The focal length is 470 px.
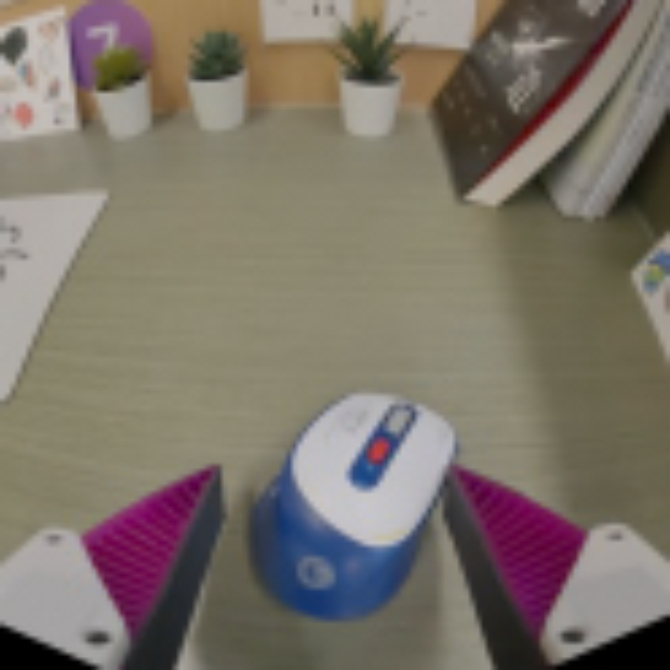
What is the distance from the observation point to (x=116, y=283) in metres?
0.295

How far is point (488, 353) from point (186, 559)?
0.669 ft

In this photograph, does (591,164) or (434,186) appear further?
(434,186)

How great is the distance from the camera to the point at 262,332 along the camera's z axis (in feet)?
0.893

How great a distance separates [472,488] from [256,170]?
0.320 meters

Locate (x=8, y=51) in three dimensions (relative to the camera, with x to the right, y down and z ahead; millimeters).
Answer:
(-380, -317, 369)

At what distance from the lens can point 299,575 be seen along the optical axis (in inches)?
6.12

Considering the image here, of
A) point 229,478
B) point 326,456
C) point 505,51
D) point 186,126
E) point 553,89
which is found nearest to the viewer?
point 326,456

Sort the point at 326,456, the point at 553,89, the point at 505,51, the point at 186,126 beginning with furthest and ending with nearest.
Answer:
1. the point at 186,126
2. the point at 505,51
3. the point at 553,89
4. the point at 326,456

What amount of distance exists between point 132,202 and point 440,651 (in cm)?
37.2

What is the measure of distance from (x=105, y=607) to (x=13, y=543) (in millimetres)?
169

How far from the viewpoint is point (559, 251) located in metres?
0.319

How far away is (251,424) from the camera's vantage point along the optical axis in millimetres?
236

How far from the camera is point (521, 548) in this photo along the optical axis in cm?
10.5

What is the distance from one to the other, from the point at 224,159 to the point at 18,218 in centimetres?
19.7

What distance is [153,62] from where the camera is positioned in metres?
0.408

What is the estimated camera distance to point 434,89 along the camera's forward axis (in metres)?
0.433

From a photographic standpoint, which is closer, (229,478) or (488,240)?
(229,478)

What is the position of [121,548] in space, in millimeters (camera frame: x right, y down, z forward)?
(-53, 55, 102)

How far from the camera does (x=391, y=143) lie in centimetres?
40.5

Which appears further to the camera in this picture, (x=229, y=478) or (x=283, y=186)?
(x=283, y=186)

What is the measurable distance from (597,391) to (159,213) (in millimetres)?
331

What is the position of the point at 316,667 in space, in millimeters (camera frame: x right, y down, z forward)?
(-7, 141, 162)
